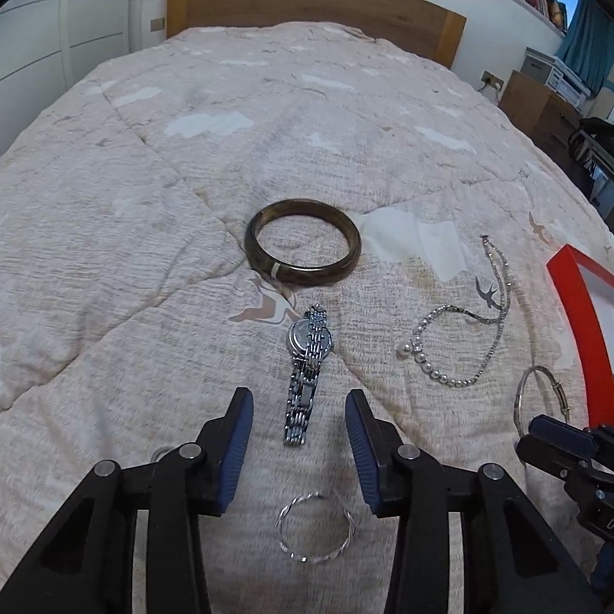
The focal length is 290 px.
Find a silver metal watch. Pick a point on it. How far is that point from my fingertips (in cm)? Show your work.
Where the fingertips would meet: at (297, 397), depth ≈ 13.1 cm
Silver metal watch: at (309, 337), depth ≈ 14.9 cm
Forward = object depth − fingertip depth = 14.9 − 13.1 = 1.8 cm
Right of the fingertips ≈ 0.6 cm
Down from the fingertips ≈ -2.6 cm
Total distance = √(forward² + right² + down²) = √(1.8² + 0.6² + (-2.6)²) = 3.2 cm
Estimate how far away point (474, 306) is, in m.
0.174
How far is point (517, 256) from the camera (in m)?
0.217
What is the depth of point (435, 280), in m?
0.179
